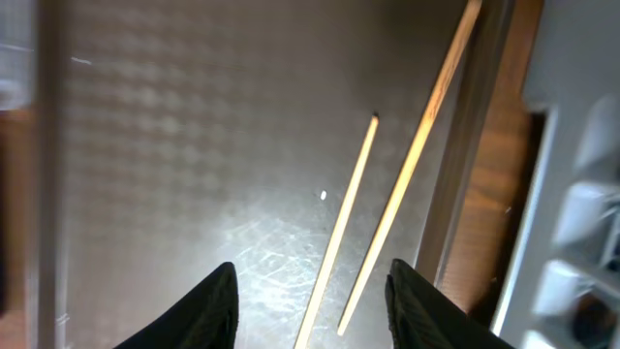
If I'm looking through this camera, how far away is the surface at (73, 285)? 25 centimetres.
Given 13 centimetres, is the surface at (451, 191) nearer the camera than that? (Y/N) N.
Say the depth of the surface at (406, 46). 20 centimetres.
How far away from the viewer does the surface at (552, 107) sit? 17 centimetres.
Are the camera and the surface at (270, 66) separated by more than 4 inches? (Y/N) Y.
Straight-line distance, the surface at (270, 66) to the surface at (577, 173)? 18 centimetres.
